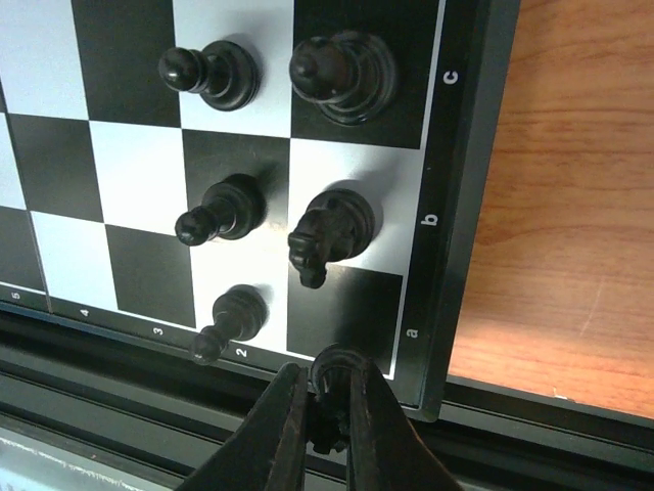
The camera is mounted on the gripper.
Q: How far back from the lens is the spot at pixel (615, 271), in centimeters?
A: 10.3 centimeters
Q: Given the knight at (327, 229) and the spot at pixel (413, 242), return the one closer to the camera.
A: the knight at (327, 229)
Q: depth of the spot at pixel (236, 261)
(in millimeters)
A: 117 millimeters
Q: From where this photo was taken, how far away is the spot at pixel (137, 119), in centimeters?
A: 11.1 centimeters
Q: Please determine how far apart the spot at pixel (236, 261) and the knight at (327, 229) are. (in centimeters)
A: 4.7 centimeters
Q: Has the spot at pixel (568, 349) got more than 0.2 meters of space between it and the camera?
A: no
